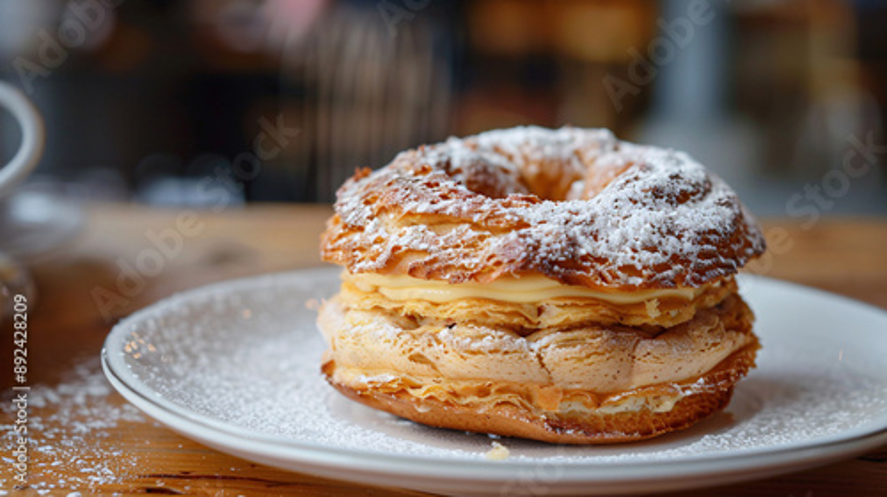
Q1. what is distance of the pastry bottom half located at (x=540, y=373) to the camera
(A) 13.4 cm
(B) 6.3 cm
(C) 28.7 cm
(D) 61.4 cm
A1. C

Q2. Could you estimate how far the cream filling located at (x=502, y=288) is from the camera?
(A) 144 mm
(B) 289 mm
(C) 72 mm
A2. B

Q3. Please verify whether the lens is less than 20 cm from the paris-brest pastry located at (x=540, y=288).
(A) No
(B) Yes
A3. A

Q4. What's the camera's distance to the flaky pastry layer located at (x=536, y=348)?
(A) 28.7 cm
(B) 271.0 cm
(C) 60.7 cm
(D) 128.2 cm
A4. A

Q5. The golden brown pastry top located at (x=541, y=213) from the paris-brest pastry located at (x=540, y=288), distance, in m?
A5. 0.017 m

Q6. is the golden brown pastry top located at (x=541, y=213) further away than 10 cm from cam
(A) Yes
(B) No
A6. A

